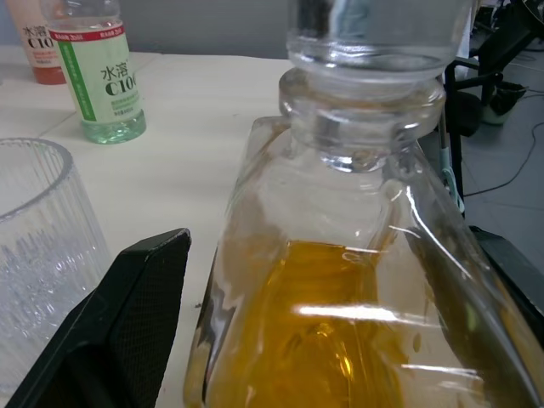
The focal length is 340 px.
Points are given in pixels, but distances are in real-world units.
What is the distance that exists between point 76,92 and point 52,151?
8.11 inches

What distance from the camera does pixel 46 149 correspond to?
0.137 m

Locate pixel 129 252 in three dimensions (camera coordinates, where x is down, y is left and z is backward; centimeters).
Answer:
(1.0, 2.8, -6.6)

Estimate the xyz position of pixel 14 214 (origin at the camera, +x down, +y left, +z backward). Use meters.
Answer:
(0.003, 0.079, -0.102)

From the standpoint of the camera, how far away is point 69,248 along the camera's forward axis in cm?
12.3

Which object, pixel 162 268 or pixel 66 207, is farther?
pixel 66 207

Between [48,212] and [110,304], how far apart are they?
0.247 ft

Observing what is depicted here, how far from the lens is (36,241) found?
0.110 meters

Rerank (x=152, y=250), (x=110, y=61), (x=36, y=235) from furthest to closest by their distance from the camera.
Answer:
(x=110, y=61) → (x=36, y=235) → (x=152, y=250)

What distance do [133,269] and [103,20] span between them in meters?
0.305

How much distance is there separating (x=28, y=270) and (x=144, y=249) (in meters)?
0.075

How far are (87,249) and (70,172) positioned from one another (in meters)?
0.032

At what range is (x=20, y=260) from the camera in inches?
4.29

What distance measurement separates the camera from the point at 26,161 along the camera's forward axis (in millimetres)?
141

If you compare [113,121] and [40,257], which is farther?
[113,121]

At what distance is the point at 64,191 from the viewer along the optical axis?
0.115 m

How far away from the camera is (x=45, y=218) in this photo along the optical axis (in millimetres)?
110

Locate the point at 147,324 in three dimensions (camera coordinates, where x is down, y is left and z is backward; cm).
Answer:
(2.2, 2.2, -6.1)

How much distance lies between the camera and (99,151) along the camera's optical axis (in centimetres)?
31.9

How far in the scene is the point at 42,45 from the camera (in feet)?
1.422

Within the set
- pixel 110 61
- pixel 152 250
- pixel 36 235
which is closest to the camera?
pixel 152 250

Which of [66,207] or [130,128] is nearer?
[66,207]

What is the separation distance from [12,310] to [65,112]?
34.0 centimetres
